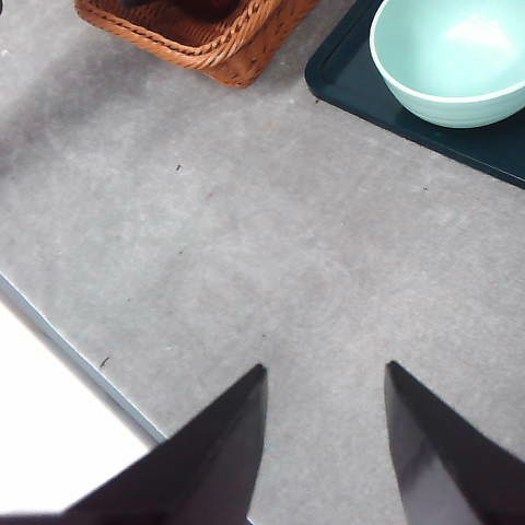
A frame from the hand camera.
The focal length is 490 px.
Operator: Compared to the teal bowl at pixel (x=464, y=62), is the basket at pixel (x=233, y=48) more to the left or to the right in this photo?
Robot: left
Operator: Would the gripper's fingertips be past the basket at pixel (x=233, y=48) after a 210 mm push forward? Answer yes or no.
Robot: no
